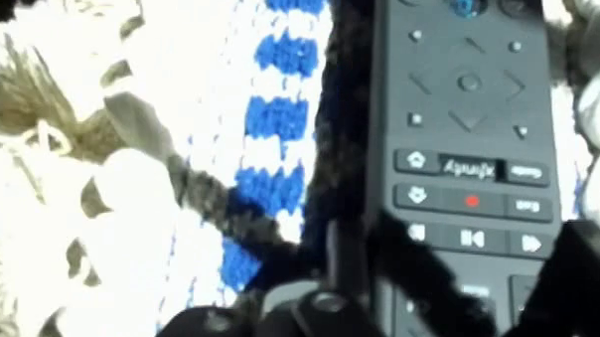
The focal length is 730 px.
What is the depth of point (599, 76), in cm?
20.6
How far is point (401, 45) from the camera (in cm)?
18.9
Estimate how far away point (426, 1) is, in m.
0.195
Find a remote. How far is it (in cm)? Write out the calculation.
Location: (460, 160)
Opposite edges: (371, 81), (549, 85)
Apparent span = √((549 - 371)² + (85 - 81)²) = 178 px
Physical span ≈ 4.5 cm
Depth = focal length · physical span / apparent span = 730 · 4.5 / 178 = 18.5 cm
